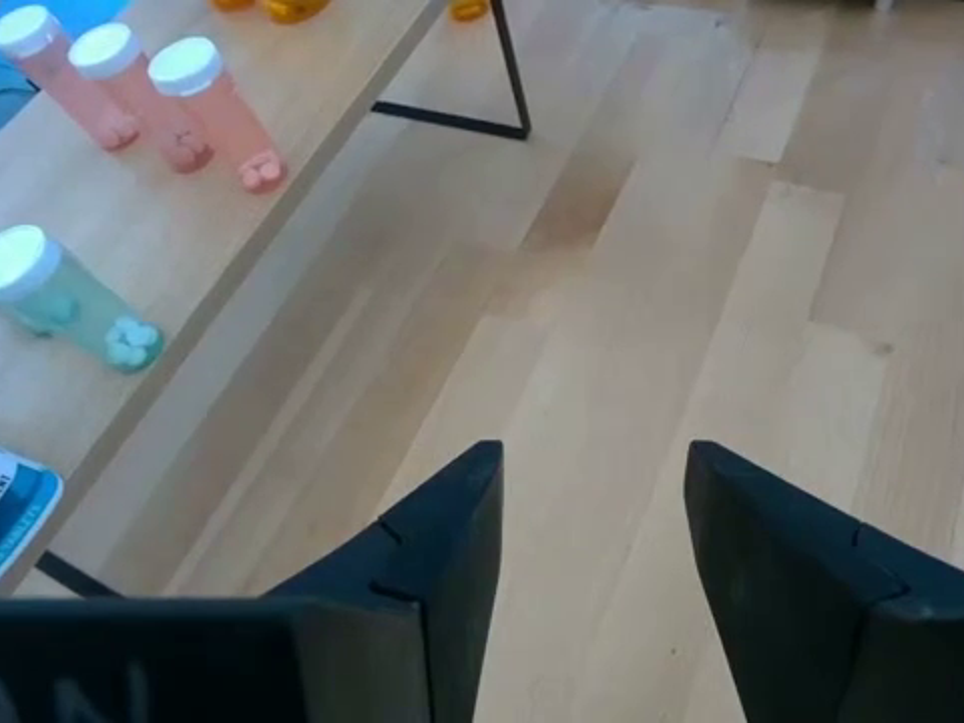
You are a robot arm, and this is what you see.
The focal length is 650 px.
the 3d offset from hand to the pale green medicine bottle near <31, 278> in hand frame The pale green medicine bottle near <31, 278> is 172 mm to the left, 12 mm up and 107 mm forward.
